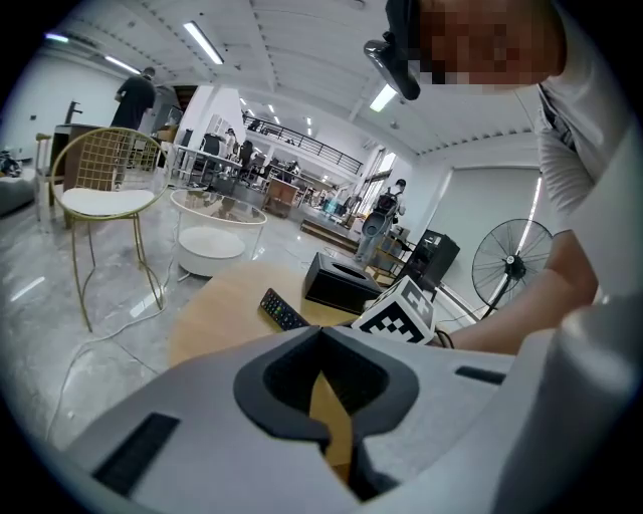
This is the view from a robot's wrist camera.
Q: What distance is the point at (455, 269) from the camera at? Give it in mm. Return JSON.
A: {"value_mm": 1831}
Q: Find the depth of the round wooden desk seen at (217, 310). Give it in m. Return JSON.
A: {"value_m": 0.238}
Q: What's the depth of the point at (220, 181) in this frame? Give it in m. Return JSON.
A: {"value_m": 3.153}
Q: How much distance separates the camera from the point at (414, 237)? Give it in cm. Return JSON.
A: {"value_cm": 269.8}
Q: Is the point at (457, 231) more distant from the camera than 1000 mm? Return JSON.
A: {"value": true}
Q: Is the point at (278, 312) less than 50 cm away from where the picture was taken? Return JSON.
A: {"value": true}
